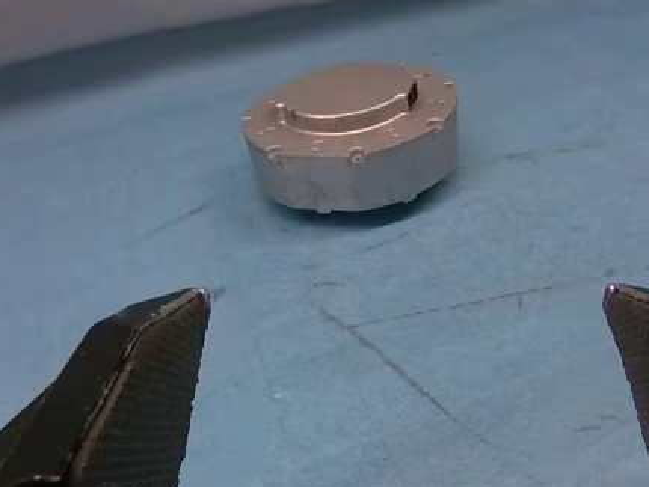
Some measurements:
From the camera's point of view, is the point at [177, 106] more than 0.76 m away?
No
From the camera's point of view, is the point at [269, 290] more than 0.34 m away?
No
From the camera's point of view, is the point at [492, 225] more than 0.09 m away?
Yes
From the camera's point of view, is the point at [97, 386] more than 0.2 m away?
No
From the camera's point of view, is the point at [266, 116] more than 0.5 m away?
No
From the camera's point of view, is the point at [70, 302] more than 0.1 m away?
Yes
